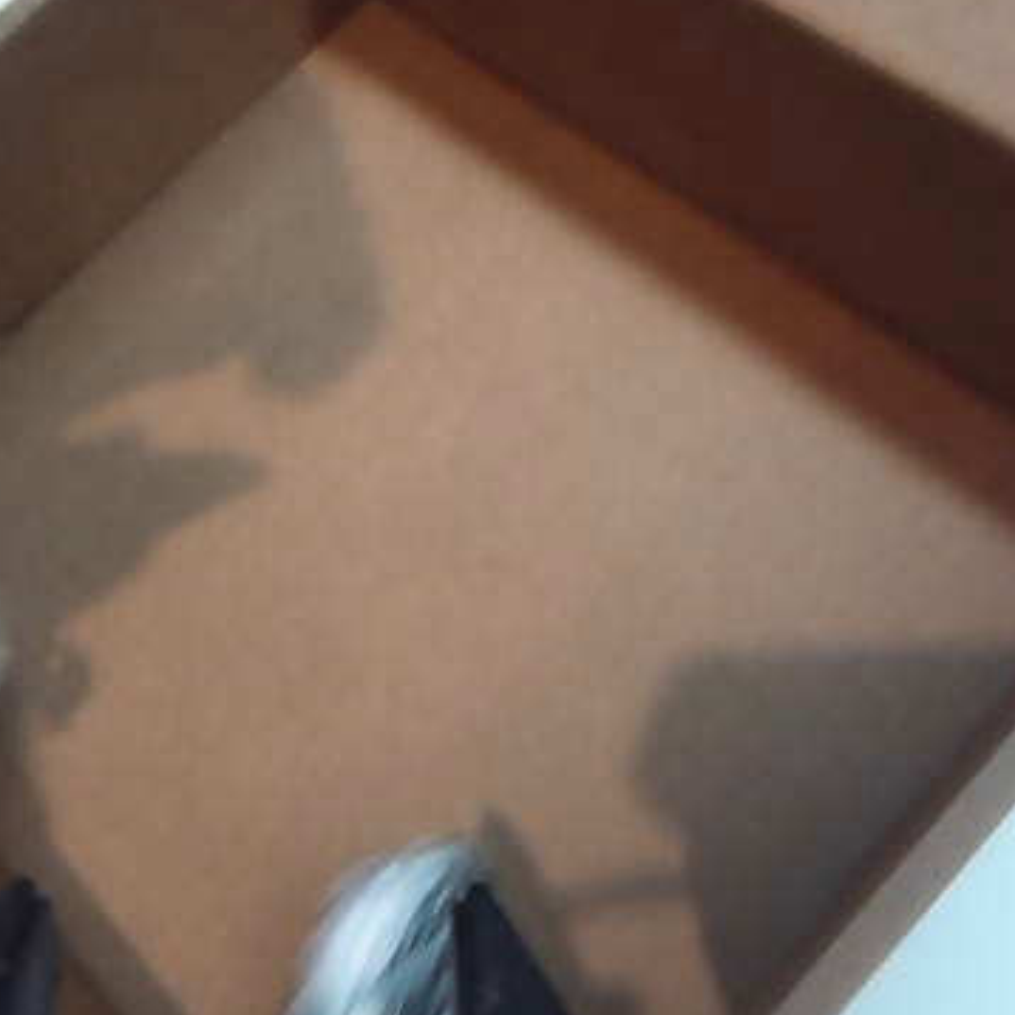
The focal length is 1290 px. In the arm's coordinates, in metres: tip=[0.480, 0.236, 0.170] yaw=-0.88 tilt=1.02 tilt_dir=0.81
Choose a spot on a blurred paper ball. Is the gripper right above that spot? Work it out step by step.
Blurred paper ball: at (378, 982)
Spot straight below the gripper: (452, 1007)
Gap right in the image: about -0.010 m
Gap up in the image: about 0.002 m
Image right, in the arm's axes = (cos(yaw), sin(yaw)) = (cos(-0.88), sin(-0.88)) = (0.637, -0.771)
Image up, in the arm's axes = (-sin(yaw), cos(yaw)) = (0.771, 0.637)
Move = gap right * image right + gap up * image up = -0.010 * (0.637, -0.771) + 0.002 * (0.771, 0.637) = (-0.005, 0.009) m
Target = tip + move = (0.480, 0.236) + (-0.005, 0.009) = (0.475, 0.245) m
Distance to move = sqrt((-0.005)^2 + 0.009^2) = 0.010 m
Lined up (within 0.02 m)? 0.010 < 0.02, so yes
